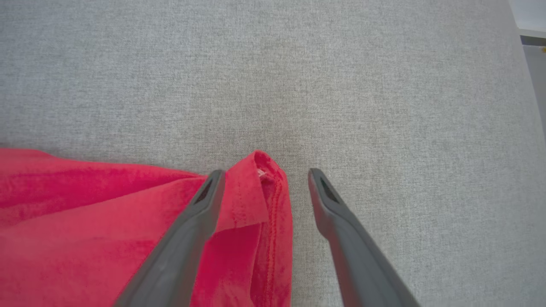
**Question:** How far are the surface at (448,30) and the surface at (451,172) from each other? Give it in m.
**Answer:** 0.128

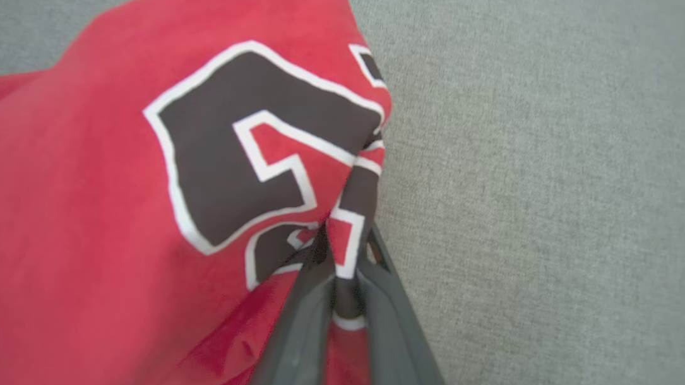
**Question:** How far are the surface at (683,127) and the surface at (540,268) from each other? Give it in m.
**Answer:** 0.130

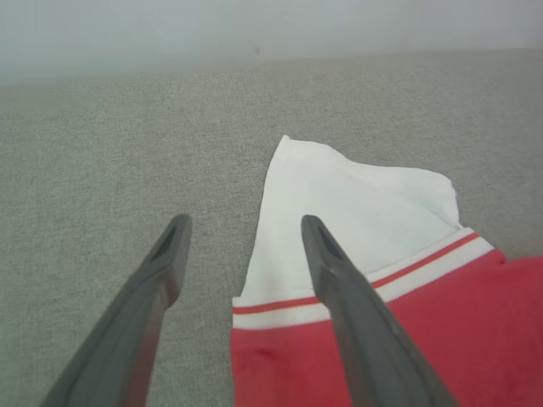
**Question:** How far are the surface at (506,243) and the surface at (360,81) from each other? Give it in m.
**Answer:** 0.182

